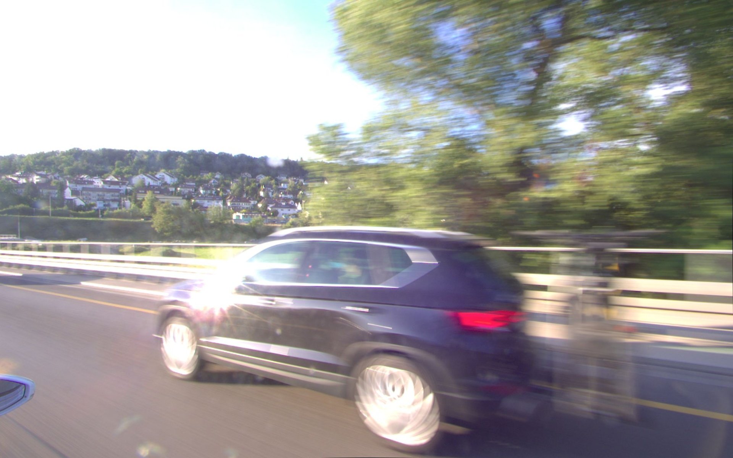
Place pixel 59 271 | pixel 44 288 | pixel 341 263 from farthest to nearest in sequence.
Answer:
pixel 59 271, pixel 44 288, pixel 341 263

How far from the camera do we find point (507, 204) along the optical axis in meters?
20.7

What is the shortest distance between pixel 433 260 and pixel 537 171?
1890 centimetres

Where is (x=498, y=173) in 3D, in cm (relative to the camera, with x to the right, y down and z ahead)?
(589, -272, 1680)

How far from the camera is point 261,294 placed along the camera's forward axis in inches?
132

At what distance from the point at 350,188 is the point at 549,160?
9.73 metres

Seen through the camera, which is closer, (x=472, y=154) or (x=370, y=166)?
(x=370, y=166)

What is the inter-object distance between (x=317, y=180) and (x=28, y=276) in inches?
488

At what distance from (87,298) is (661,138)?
24.2 metres

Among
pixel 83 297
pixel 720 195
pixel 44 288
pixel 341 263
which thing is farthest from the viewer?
pixel 720 195

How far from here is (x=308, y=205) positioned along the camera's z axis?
742 inches

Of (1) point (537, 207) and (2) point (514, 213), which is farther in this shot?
(1) point (537, 207)

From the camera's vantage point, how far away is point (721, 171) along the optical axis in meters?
17.2

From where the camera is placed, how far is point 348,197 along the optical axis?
17.9 meters

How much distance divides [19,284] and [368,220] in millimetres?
13541

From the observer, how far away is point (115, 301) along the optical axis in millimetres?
9061

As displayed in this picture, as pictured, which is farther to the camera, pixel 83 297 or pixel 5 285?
pixel 5 285

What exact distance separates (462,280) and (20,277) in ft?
60.1

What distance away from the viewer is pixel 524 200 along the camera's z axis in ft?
56.6

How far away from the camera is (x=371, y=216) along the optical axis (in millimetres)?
19811

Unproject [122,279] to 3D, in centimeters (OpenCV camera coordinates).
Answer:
(-829, 142, 1272)

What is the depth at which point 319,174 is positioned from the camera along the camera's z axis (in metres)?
18.9

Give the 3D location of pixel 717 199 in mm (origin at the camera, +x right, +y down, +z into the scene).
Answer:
(16227, -1622, 17375)
